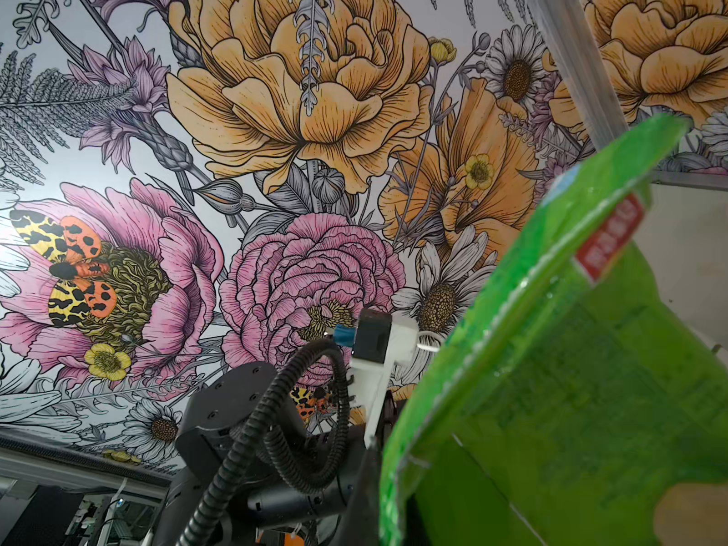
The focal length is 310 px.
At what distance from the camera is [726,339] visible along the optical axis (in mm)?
359

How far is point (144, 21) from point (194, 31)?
1.99 inches

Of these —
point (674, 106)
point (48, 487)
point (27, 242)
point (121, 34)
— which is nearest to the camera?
point (121, 34)

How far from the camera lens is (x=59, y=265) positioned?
0.442 meters

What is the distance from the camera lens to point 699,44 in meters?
0.387

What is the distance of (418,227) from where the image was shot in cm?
55.2

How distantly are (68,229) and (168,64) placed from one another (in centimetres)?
24.0

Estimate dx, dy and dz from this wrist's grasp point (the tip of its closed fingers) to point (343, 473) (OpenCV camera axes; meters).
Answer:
(-0.019, 0.082, 0.127)

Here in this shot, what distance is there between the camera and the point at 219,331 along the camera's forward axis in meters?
0.526

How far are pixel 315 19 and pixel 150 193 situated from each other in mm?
307

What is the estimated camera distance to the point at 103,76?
391 millimetres

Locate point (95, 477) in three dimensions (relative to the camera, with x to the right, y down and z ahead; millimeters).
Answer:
(-448, 321, 523)

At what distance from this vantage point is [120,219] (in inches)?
17.37

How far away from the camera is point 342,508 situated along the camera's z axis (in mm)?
214

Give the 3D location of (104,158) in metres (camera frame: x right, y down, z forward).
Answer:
(-0.326, -0.135, 0.416)

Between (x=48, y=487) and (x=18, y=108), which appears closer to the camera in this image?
(x=18, y=108)

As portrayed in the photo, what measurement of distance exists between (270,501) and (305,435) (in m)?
0.047

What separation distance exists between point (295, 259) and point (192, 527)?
1.296 ft

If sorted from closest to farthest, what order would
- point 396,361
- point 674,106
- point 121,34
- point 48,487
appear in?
point 396,361 → point 121,34 → point 674,106 → point 48,487

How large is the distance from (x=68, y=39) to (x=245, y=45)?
183mm

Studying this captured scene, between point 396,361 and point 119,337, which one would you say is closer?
point 396,361

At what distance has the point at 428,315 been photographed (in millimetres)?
620

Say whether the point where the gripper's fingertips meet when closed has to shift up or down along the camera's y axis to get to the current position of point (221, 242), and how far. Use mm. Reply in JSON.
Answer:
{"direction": "up", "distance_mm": 97}

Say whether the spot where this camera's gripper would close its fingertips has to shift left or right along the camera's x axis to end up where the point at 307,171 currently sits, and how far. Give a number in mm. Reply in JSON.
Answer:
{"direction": "left", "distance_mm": 89}

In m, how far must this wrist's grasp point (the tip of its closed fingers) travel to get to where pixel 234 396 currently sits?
0.154

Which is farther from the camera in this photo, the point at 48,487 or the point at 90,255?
the point at 48,487

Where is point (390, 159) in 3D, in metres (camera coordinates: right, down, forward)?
(0.044, -0.169, 0.500)
